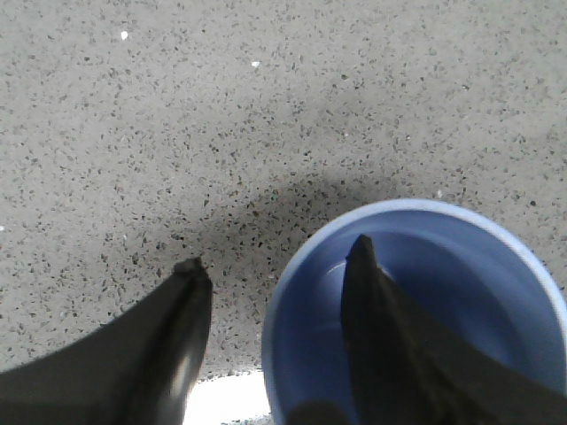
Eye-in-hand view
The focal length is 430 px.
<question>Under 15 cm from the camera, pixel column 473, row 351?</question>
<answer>yes</answer>
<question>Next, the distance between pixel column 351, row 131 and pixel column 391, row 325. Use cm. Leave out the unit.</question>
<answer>15.0</answer>
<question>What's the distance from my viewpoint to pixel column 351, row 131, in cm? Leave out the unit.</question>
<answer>22.9</answer>
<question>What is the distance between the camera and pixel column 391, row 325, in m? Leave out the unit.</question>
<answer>0.092</answer>
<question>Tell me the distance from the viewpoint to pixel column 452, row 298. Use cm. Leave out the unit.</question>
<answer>15.4</answer>
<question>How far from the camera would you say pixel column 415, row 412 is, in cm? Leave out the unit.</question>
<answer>7.8</answer>
